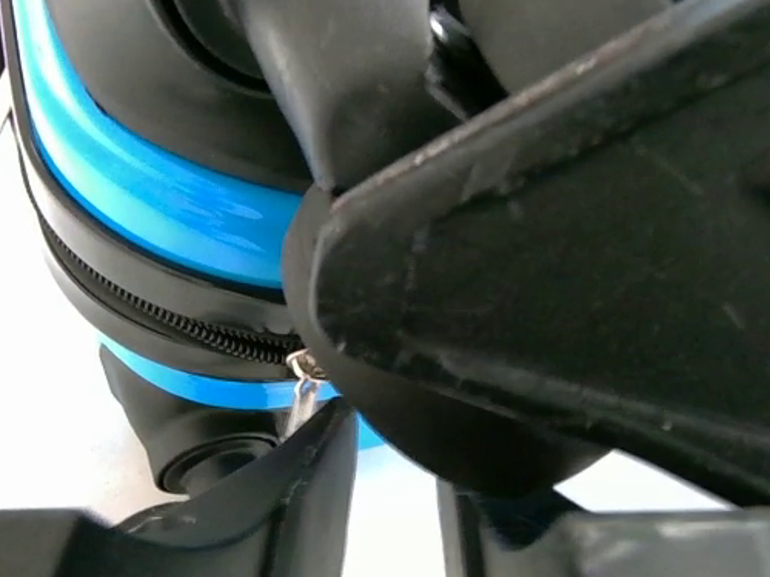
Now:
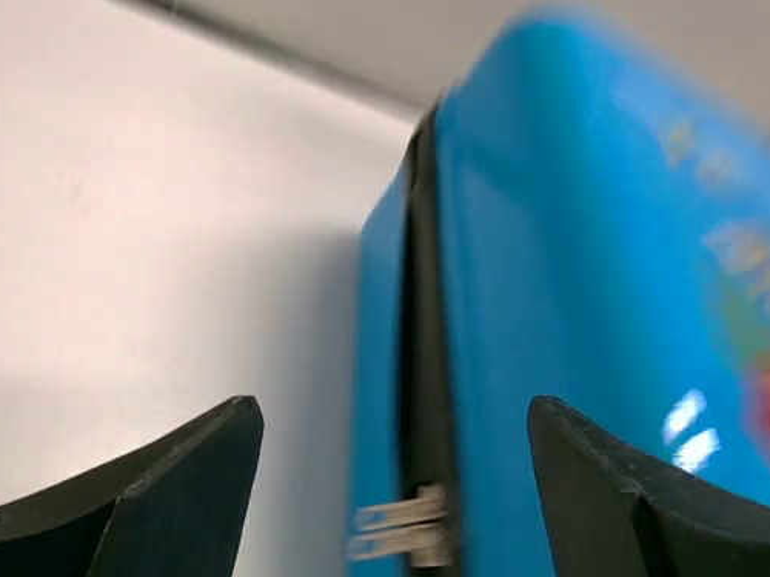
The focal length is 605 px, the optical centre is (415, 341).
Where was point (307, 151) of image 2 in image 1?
out of view
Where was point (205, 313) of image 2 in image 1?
out of view
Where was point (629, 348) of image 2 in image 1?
out of view
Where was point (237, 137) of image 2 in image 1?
out of view
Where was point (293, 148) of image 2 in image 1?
out of view
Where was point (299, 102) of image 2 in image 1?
out of view
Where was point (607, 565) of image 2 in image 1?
on the gripper
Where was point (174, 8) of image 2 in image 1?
out of view
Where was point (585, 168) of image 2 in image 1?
out of view
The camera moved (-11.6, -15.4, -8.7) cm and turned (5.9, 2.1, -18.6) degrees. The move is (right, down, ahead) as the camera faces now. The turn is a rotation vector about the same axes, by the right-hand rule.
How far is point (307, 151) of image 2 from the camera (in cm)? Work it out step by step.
In image 1: out of view, so can't triangulate
Estimated depth ≈ 49.7 cm
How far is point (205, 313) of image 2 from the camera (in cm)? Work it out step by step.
In image 1: out of view, so can't triangulate
Estimated depth ≈ 36.8 cm
